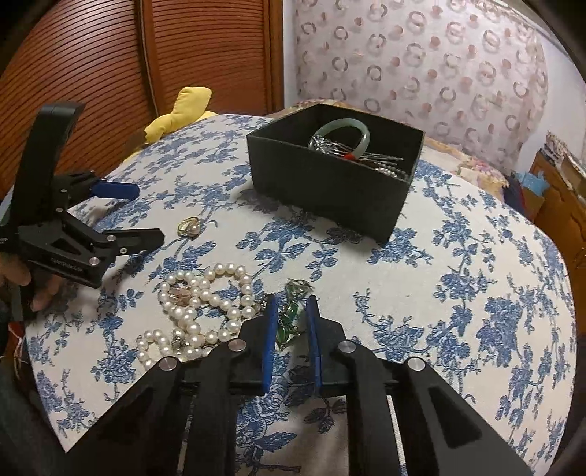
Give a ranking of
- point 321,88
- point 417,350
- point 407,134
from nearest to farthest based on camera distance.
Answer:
1. point 417,350
2. point 407,134
3. point 321,88

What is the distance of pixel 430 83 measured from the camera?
1200mm

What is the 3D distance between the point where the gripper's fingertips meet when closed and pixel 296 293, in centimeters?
1.2

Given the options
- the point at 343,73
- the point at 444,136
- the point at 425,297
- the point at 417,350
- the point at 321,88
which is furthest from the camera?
the point at 321,88

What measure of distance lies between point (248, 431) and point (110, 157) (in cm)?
92.8

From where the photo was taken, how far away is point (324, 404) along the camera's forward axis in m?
0.095

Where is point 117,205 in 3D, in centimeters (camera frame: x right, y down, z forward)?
(-21.1, -5.0, 21.0)

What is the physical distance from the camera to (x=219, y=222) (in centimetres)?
18.1

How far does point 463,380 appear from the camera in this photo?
0.090 meters

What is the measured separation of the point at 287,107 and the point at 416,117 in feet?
4.219

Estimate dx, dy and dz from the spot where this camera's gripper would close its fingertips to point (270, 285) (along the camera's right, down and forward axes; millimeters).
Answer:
(-14, -12, 13)

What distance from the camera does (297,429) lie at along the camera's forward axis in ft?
0.282

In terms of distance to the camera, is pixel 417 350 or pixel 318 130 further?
pixel 318 130

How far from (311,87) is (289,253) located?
2.298m

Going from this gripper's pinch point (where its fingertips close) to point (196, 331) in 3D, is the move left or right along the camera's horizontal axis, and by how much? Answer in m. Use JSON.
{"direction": "left", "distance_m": 0.054}

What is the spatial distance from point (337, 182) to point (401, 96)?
2.005 meters

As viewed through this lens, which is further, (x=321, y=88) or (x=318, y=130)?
(x=321, y=88)

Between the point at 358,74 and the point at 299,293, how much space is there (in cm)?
214.3

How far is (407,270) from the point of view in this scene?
0.478 feet

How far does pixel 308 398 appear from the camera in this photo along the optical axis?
0.097 meters

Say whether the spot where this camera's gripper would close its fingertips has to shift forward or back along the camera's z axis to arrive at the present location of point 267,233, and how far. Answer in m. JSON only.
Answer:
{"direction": "forward", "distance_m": 0.042}

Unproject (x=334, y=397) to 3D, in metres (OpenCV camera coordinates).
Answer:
(0.022, 0.078, 0.097)

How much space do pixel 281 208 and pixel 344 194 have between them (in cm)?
6.0

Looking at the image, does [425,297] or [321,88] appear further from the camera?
[321,88]

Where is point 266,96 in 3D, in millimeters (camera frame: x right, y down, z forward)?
(-147, -898, 1129)

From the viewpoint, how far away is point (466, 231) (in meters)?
0.169

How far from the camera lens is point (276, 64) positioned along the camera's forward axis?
1037 mm
